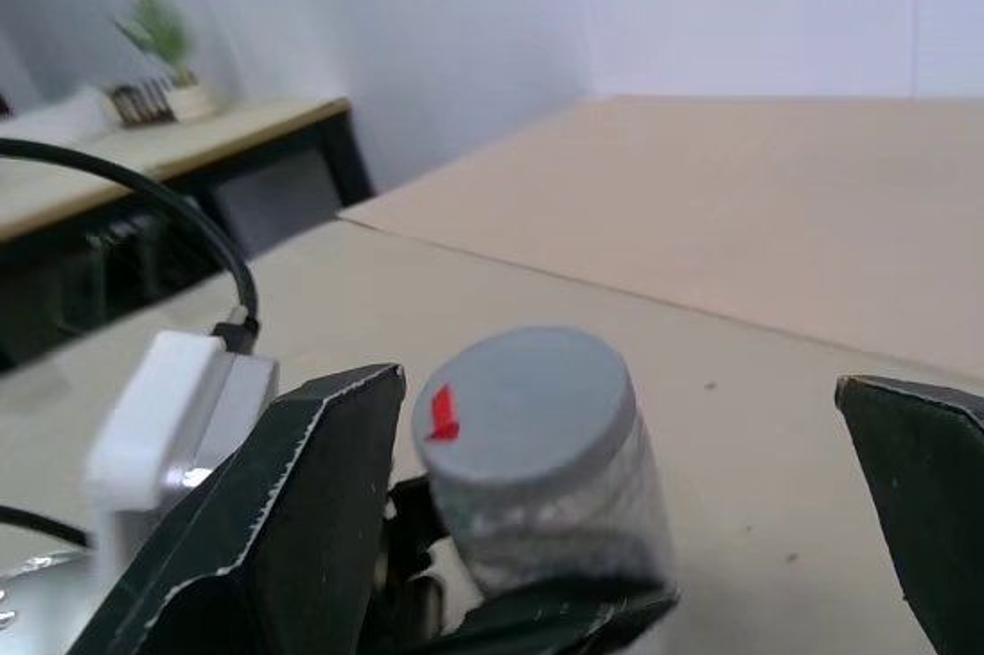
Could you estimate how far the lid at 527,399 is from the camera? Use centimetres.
17.6 cm
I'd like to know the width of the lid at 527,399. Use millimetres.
56 mm
